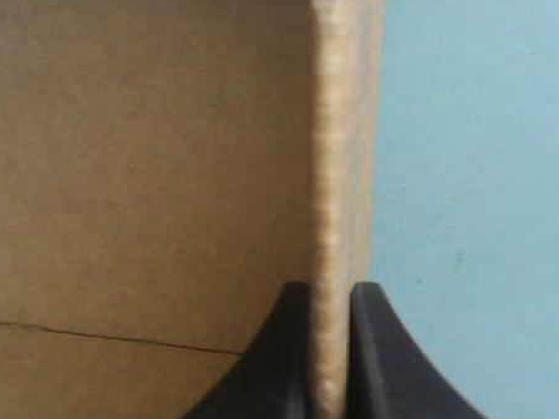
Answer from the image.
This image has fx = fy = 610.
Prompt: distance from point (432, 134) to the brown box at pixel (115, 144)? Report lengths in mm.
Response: Estimated: 372 millimetres.

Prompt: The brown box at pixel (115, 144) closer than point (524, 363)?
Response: Yes

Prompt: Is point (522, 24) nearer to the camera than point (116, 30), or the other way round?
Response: Point (116, 30).

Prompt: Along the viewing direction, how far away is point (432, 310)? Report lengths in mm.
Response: 460 millimetres from the camera.

